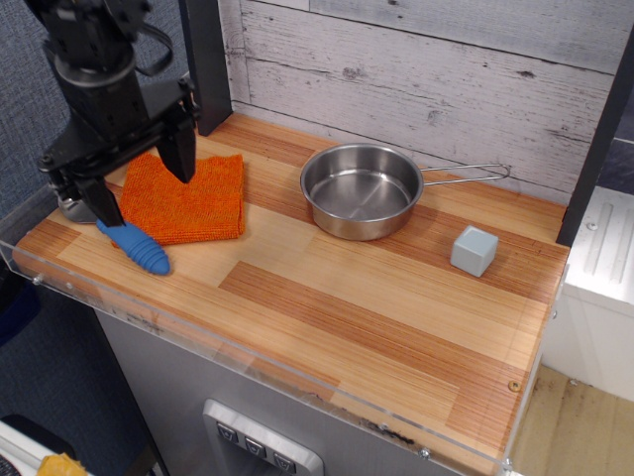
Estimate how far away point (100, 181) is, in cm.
34.7
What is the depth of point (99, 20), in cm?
28.3
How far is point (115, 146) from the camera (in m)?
0.361
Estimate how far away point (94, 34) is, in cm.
28.7
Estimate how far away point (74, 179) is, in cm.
34.1
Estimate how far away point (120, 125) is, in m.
0.337
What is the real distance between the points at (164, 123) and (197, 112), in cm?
2.4
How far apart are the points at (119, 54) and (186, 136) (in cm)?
7.8
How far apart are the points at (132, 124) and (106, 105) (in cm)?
2.3
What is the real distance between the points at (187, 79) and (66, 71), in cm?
8.1
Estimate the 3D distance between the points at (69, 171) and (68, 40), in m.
0.078
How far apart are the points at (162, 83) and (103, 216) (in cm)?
8.9
